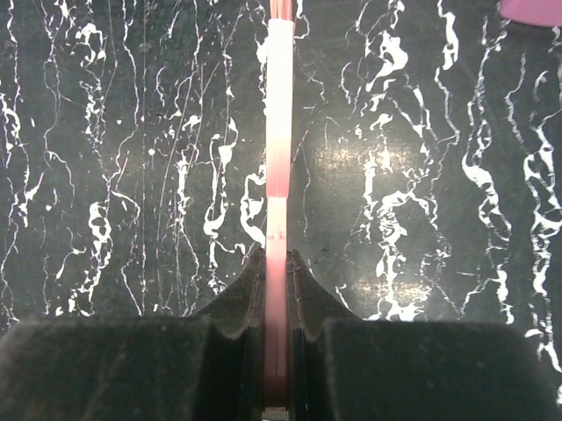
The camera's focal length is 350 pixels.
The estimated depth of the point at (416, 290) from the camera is 13.2 in.
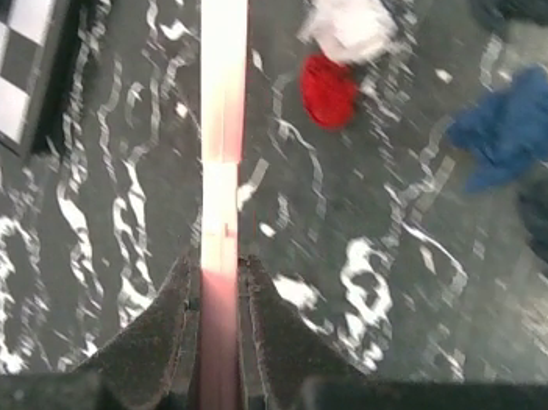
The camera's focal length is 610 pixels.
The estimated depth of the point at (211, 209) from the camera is 5.0 in.
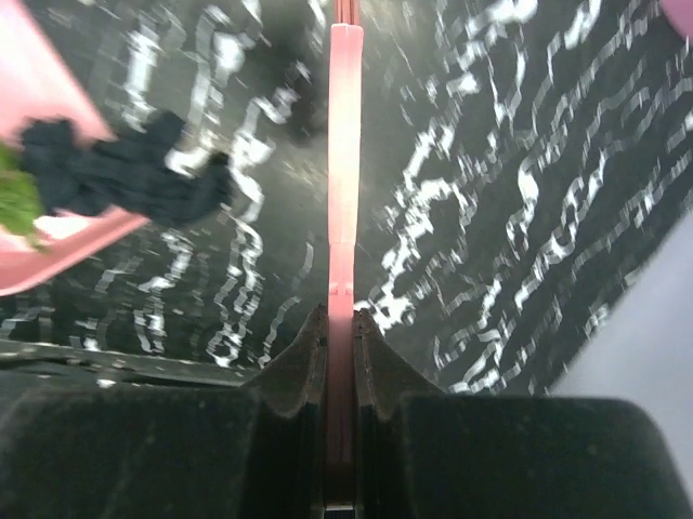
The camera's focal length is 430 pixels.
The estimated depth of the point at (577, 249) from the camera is 15.4 in.
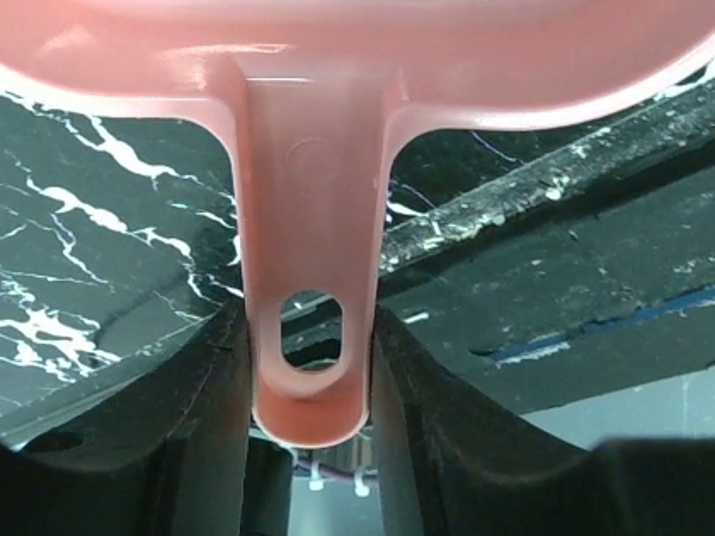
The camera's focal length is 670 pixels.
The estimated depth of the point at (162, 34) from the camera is 4.3 in.
